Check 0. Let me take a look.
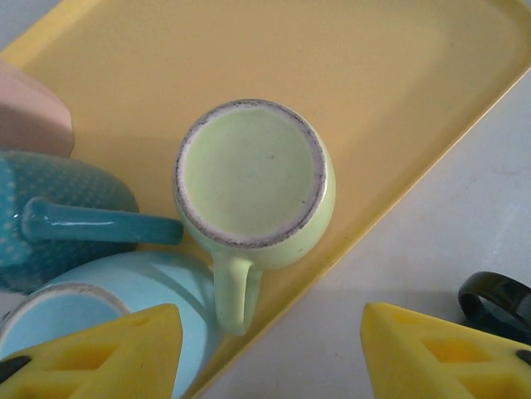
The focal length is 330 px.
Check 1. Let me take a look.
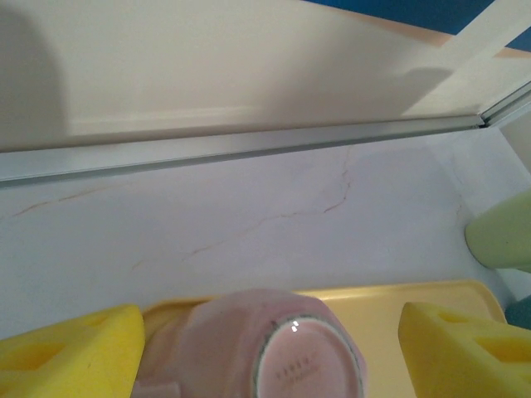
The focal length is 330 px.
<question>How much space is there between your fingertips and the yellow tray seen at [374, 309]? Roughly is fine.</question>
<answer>220 mm.</answer>
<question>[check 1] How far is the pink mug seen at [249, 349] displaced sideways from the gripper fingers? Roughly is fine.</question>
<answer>7 mm left.</answer>
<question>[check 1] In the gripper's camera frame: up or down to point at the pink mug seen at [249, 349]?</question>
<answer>Down.</answer>
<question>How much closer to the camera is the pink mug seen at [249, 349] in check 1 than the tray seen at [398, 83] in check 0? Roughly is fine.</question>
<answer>121 mm.</answer>
